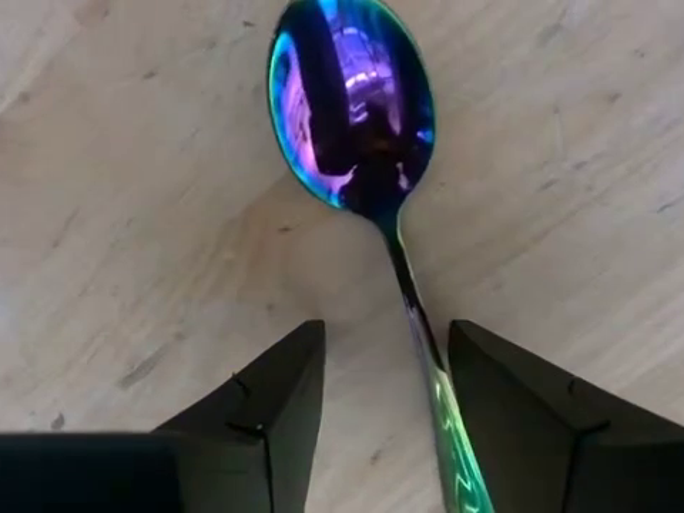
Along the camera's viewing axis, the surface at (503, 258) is 10.7 cm out.
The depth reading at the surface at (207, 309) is 10.8 cm.
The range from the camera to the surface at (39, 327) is 10.8 cm.
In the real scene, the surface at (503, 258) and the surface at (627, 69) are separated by 4.7 cm, point to point.
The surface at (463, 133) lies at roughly 9.9 cm from the camera.
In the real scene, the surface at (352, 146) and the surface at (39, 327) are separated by 8.5 cm, point to point.
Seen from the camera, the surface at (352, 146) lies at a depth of 9.2 cm.
